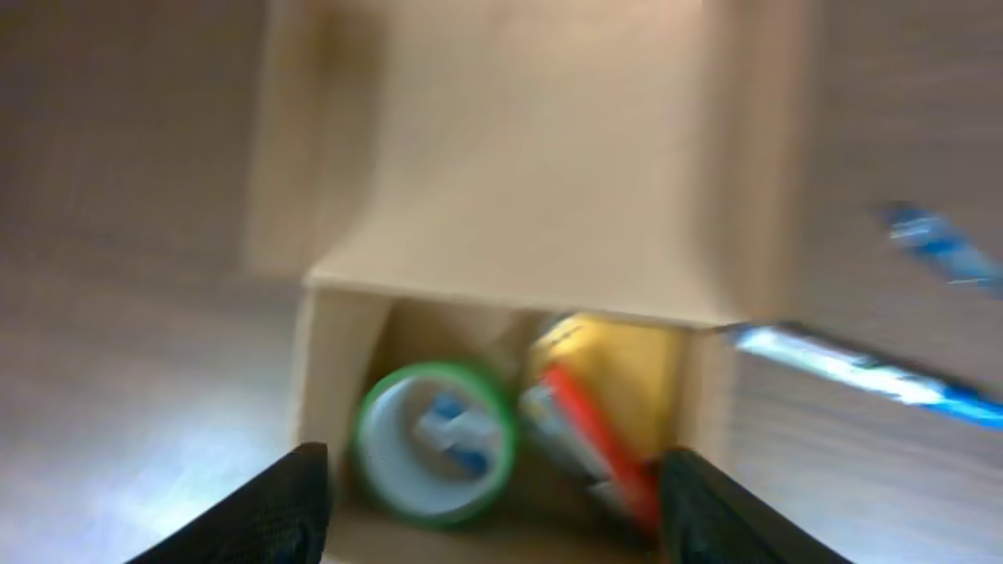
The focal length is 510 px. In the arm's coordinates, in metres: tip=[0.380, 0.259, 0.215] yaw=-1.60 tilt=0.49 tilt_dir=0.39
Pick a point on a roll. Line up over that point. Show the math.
Roll: at (436, 442)
Spot straight below the gripper: (572, 346)
Gap right in the image ≈ -0.086 m
Gap up in the image ≈ -0.066 m
Image right, in the arm's axes = (cos(yaw), sin(yaw)) = (cos(-1.60), sin(-1.60)) = (-0.029, -1.000)
Image up, in the arm's axes = (-sin(yaw), cos(yaw)) = (1.000, -0.029)
Move = gap right · image right + gap up · image up = -0.086 · (-0.029, -1.000) + (-0.066) · (1.000, -0.029) = (-0.064, 0.088) m
Target = tip + move = (0.380, 0.259) + (-0.064, 0.088) = (0.316, 0.347) m
Distance to move = √((-0.064)² + 0.088²) = 0.109 m
Lined up to begin with (within 0.02 m)? 0.109 ≥ 0.02, so no
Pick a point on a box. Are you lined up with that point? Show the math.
Box: at (533, 157)
Spot straight below the gripper: (572, 346)
Gap right in the image ≈ -0.012 m
Gap up in the image ≈ 0.090 m
Image right, in the arm's axes = (cos(yaw), sin(yaw)) = (cos(-1.60), sin(-1.60)) = (-0.029, -1.000)
Image up, in the arm's axes = (-sin(yaw), cos(yaw)) = (1.000, -0.029)
Move = gap right · image right + gap up · image up = -0.012 · (-0.029, -1.000) + 0.090 · (1.000, -0.029) = (0.090, 0.009) m
Target = tip + move = (0.380, 0.259) + (0.090, 0.009) = (0.470, 0.268) m
Distance to move = √(0.090² + 0.009²) = 0.090 m
Lined up (within 0.02 m)? 0.090 ≥ 0.02, so no
